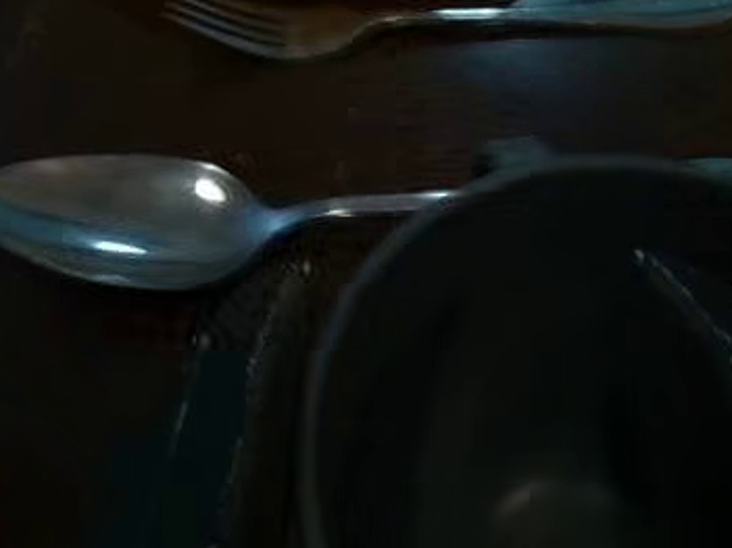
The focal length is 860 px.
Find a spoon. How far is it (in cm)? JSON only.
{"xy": [59, 203], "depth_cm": 19.5}
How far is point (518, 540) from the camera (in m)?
0.142
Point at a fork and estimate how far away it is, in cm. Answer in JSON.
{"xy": [259, 28], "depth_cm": 25.6}
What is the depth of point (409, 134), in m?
0.230
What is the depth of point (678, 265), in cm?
10.4
